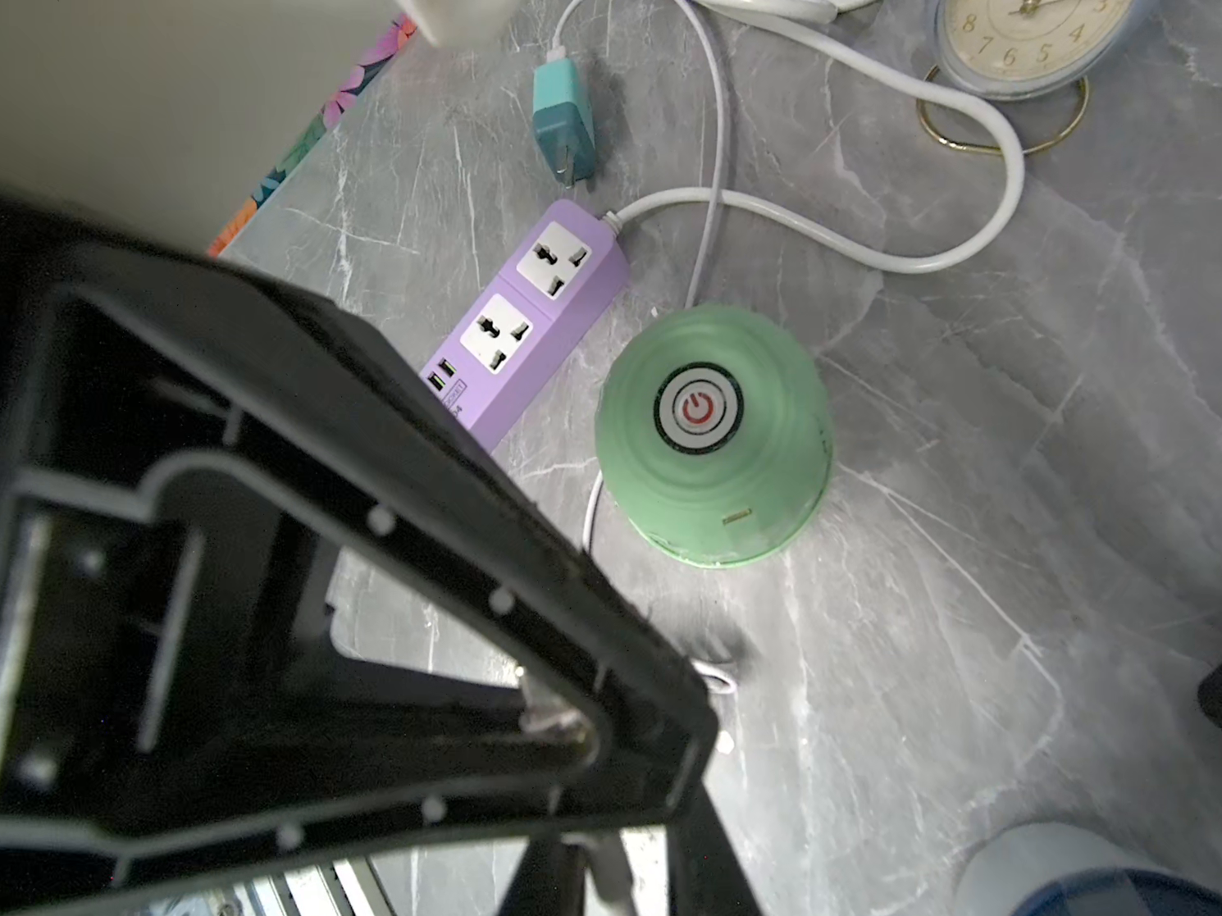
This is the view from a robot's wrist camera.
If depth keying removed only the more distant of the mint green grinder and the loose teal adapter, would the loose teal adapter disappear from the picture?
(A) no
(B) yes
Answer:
B
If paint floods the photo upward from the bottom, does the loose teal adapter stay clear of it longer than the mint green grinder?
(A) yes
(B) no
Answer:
A
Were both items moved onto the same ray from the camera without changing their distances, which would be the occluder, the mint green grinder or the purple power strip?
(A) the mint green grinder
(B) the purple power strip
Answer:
A
